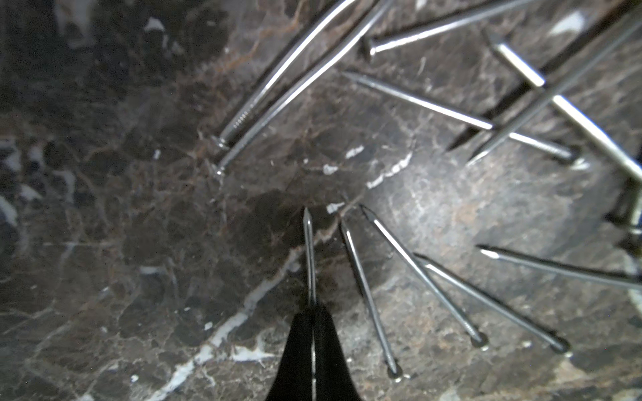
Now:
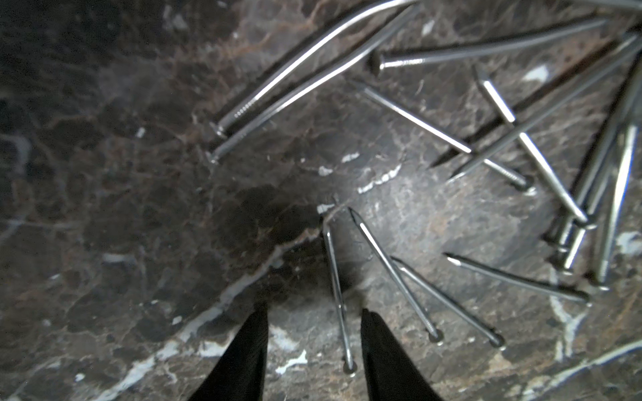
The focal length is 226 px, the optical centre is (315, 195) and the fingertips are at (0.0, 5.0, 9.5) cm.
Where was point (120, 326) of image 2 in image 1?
[161, 332]
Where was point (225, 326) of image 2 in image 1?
[252, 331]
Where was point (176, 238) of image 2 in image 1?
[198, 249]
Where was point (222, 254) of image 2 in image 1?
[241, 261]
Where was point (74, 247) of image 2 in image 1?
[116, 262]
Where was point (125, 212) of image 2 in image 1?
[153, 228]
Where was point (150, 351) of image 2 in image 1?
[189, 355]
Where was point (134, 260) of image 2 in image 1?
[165, 271]
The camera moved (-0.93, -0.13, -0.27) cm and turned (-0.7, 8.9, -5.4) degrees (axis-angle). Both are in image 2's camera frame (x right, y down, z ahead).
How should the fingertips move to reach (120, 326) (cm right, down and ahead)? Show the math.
Match in image 1: (161, 332)
Lens distortion: small
Corrected for the turn = (161, 332) rotated by (0.7, -8.9, 5.4) degrees = (90, 328)
Shift in x = 90 - 120 = -30 px
Pixels from centre = 90 - 315 = -225 px
Depth = (focal length * move right - pixels from centre * move ahead) / shift = (226 * (-0.93) - (-225) * (-0.27)) / (-30) = (-210.18 - 60.75) / (-30) = -270.93 / (-30) = 9.0 cm
Right of the camera ~ -7.8 cm
Down from the camera ~ 4.9 cm
From the fingertips = (right, down, depth) - fingertips = (-7.8, 4.9, 9.0) - (0.0, 5.0, 9.5) = (-7.8, -0.1, -0.5) cm
Would the fingertips close on that exact spot? no
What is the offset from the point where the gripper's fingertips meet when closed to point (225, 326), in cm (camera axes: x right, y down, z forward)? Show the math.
Match in image 1: (252, 331)
Lens distortion: small
Corrected for the turn = (252, 331) rotated by (0.7, -8.9, 5.4) degrees = (199, 327)
Shift in x = 199 - 225 = -26 px
Pixels from centre = 199 - 315 = -116 px
Depth = (focal length * move right - pixels from centre * move ahead) / shift = (226 * (-0.93) - (-116) * (-0.27)) / (-26) = (-210.18 - 31.32) / (-26) = -241.5 / (-26) = 9.3 cm
Right of the camera ~ -3.7 cm
Down from the camera ~ 5.1 cm
From the fingertips = (right, down, depth) - fingertips = (-3.7, 5.1, 9.3) - (0.0, 5.0, 9.5) = (-3.7, 0.1, -0.2) cm
Would the fingertips close on that exact spot? maybe
